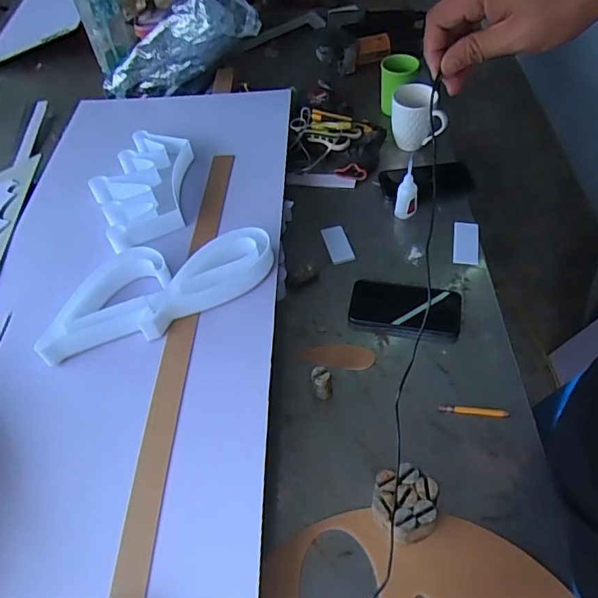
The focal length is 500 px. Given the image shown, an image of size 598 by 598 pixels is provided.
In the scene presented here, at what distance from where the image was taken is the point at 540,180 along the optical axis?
1833 millimetres

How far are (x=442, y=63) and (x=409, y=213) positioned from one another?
47.3cm

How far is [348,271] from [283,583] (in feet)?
1.478

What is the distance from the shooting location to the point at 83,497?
0.638 m

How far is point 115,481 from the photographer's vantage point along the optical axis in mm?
660

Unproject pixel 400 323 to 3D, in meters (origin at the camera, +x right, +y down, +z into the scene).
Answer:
(0.152, 0.036, 0.747)

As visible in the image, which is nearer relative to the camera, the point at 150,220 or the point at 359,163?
the point at 150,220

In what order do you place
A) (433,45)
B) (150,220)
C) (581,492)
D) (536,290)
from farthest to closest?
1. (536,290)
2. (150,220)
3. (581,492)
4. (433,45)

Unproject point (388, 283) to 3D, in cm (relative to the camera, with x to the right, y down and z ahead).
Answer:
(14.1, -2.5, 78.7)

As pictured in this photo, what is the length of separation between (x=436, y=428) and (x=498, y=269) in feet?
3.875

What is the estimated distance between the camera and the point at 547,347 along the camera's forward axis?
1.523 metres

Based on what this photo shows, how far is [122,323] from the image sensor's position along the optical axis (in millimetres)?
687

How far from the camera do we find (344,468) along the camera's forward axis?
621 mm

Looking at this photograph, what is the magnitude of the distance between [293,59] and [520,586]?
106.5 centimetres

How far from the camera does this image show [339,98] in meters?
1.073

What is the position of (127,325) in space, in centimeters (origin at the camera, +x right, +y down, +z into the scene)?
(-23.4, 3.7, 68.8)

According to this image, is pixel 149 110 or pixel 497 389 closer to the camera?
pixel 497 389

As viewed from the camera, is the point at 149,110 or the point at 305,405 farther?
the point at 149,110

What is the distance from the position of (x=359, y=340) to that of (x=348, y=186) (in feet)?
1.110

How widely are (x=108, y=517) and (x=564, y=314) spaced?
1442 mm

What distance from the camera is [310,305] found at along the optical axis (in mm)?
789

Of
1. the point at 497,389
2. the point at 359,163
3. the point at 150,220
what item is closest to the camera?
the point at 497,389

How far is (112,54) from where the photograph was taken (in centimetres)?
118.1
